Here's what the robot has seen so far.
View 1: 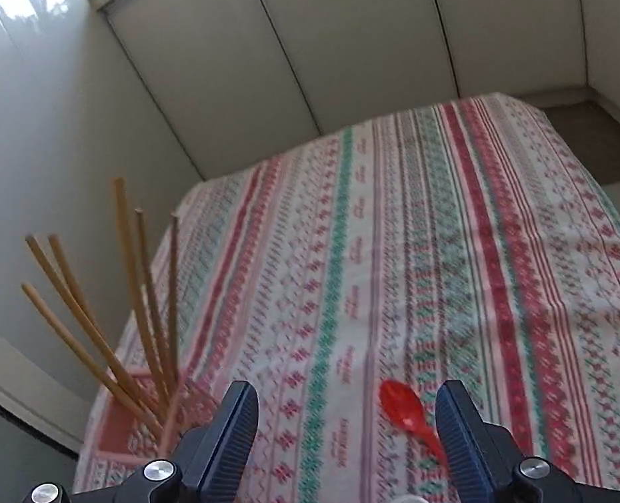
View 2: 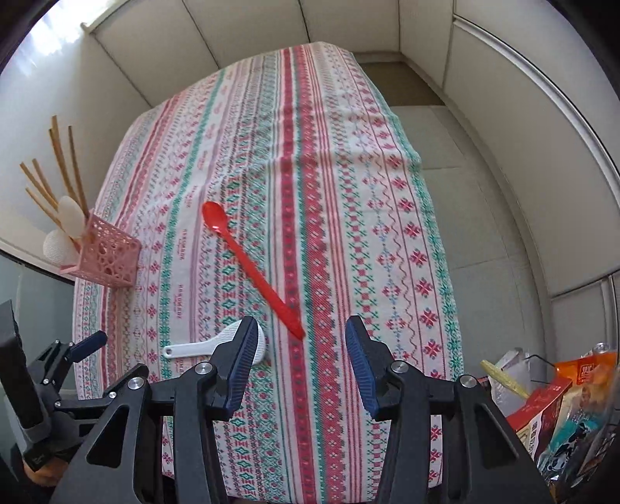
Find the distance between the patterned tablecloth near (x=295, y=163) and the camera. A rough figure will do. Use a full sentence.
In camera coordinates, the patterned tablecloth near (x=295, y=163) has a depth of 0.26m.

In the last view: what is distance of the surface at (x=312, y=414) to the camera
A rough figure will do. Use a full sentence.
Along the camera's viewing axis, the surface at (x=312, y=414) is 0.19m out.

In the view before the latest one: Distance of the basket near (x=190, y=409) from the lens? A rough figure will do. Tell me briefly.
The camera is separated from the basket near (x=190, y=409) by 0.27m.

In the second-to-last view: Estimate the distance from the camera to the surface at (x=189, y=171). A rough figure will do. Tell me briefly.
The surface at (x=189, y=171) lies at roughly 1.19m from the camera.

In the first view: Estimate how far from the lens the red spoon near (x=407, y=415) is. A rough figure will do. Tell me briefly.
The red spoon near (x=407, y=415) sits 0.28m from the camera.

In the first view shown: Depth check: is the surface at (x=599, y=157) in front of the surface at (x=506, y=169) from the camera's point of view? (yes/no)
No.

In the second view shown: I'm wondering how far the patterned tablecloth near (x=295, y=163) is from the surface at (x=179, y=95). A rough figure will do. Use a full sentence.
Between the surface at (x=179, y=95) and the patterned tablecloth near (x=295, y=163), the distance is 0.45m.

